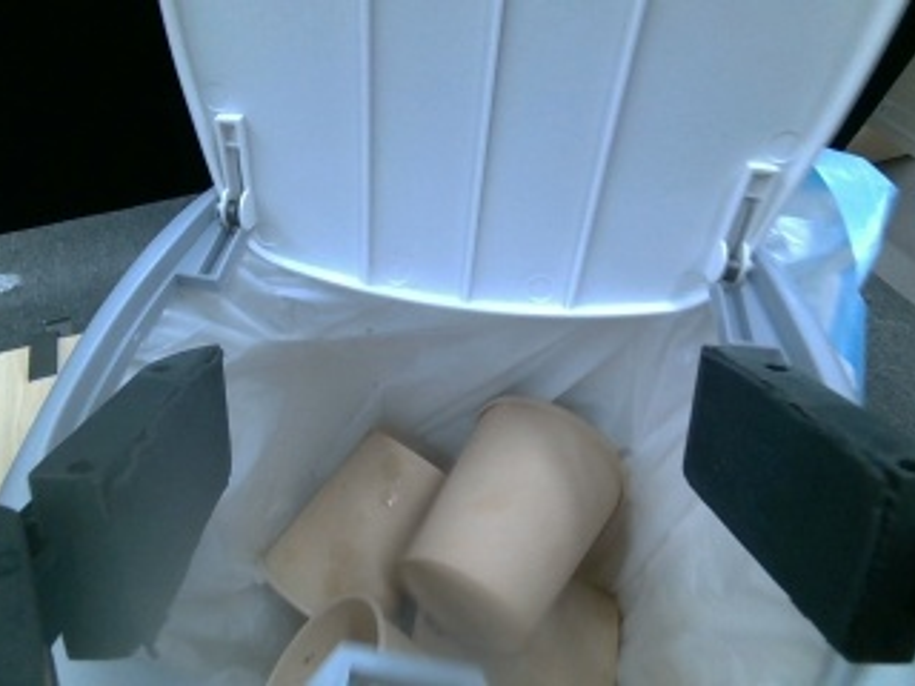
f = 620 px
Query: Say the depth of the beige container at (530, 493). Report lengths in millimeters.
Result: 238
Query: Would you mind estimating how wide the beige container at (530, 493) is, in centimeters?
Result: 5.8
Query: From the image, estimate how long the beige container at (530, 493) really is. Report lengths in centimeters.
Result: 9.8
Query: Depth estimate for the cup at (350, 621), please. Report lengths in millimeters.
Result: 229
